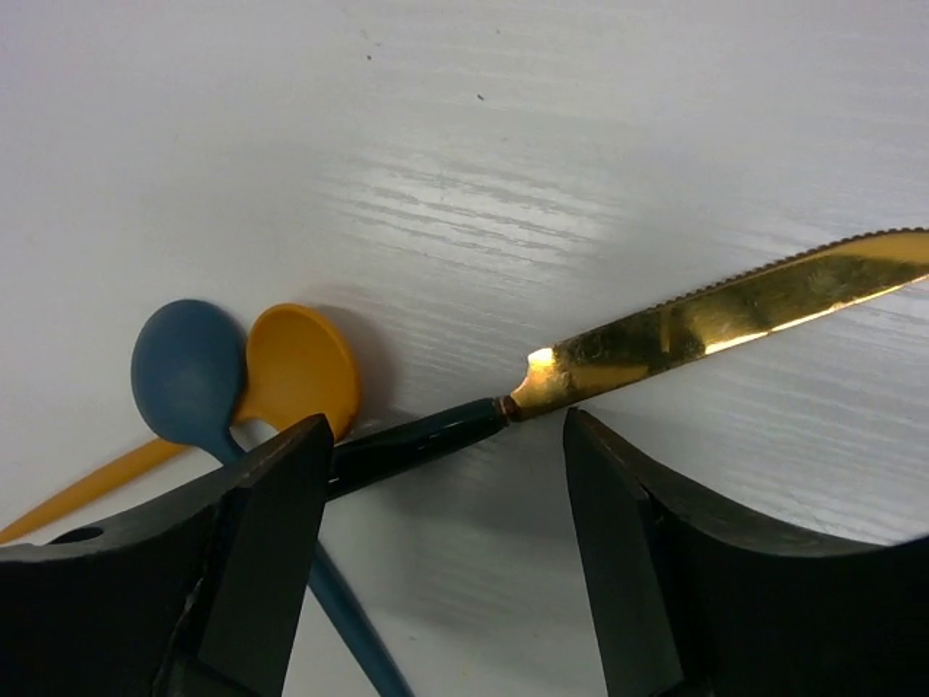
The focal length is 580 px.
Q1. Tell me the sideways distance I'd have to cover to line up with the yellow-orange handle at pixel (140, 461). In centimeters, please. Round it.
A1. Left 10 cm

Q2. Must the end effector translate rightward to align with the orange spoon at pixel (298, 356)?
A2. No

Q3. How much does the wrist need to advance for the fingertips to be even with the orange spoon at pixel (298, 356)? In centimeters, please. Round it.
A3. 2 cm

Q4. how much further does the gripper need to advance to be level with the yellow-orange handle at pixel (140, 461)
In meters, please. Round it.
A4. 0.01 m

